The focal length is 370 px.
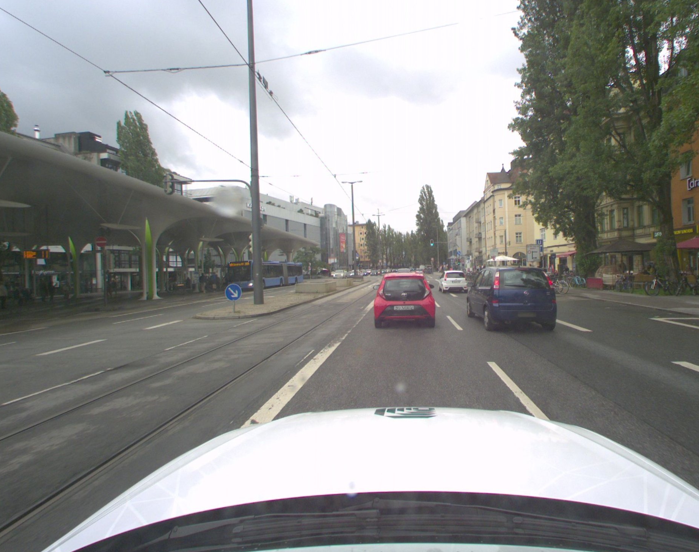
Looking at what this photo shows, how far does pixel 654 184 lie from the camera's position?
15.9 meters

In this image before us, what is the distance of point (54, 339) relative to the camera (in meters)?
10.4

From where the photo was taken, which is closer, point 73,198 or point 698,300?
point 698,300

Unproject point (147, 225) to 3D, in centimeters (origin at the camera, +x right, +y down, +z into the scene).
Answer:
(-1488, -376, 3012)

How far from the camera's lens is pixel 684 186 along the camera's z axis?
2335cm

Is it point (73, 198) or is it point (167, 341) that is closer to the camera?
point (167, 341)

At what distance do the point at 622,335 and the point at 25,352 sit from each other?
1274 cm

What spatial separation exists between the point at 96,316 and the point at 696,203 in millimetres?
36391

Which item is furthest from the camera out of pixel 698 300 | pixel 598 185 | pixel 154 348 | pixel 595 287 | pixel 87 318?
pixel 595 287

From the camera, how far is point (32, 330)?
47.4 ft

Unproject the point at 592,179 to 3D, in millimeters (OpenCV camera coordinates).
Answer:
(11581, -4517, 15954)

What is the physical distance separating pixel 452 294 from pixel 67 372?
18413 millimetres

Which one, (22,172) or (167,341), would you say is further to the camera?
(22,172)

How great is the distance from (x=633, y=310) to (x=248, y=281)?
31636mm

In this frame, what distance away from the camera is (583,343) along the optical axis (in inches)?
267

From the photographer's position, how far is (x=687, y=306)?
38.3 feet

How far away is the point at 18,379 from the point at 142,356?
1615 millimetres

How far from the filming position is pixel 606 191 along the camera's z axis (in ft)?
54.7

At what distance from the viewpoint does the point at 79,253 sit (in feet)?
131

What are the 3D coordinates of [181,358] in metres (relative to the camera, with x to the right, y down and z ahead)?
(-2.94, 1.46, 7.17)

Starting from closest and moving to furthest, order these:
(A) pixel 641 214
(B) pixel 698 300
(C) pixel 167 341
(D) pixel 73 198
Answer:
(C) pixel 167 341
(B) pixel 698 300
(D) pixel 73 198
(A) pixel 641 214

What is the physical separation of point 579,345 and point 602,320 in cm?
428

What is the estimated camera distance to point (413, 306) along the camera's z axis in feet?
29.5
